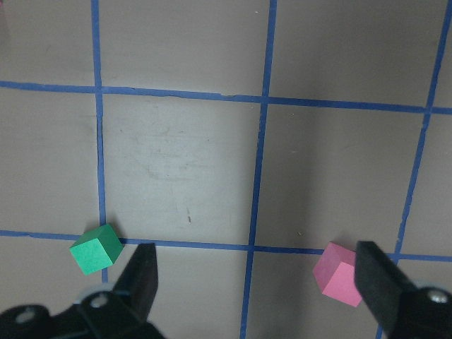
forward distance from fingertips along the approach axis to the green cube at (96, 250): 29.8 cm.
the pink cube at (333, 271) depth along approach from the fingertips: 29.7 cm.
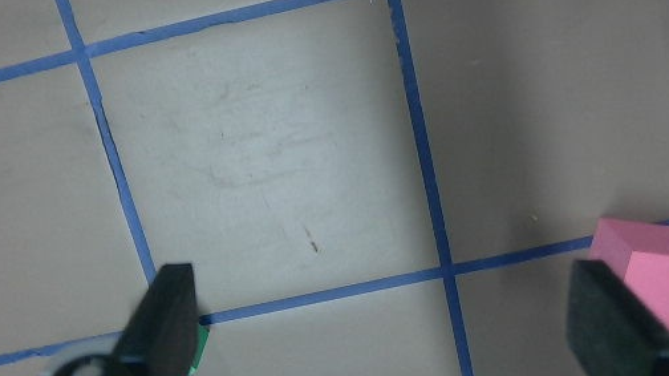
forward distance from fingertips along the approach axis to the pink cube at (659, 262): 26.3 cm.
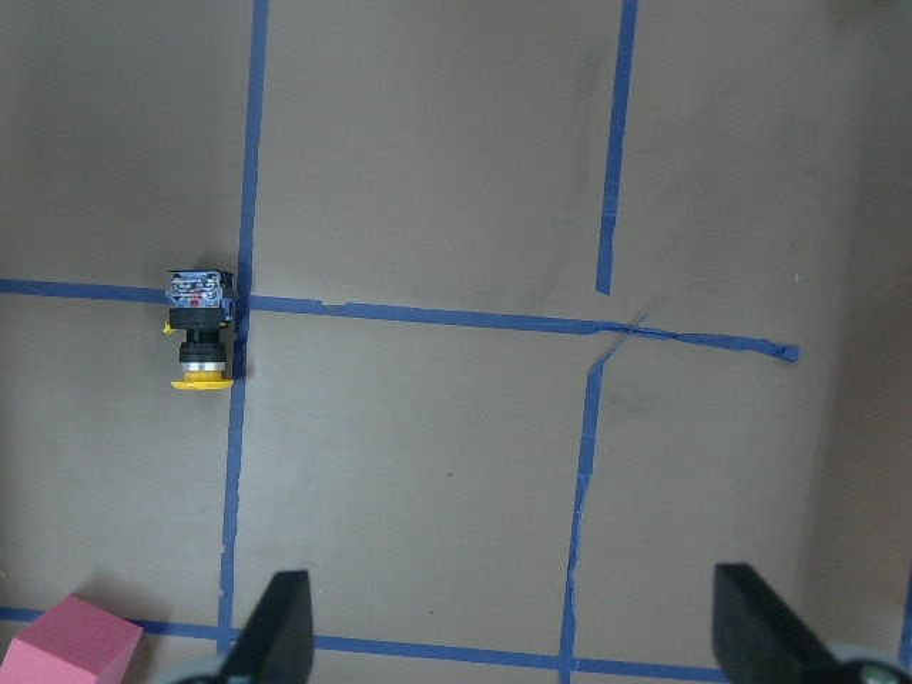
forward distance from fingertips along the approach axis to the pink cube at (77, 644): 24.9 cm.
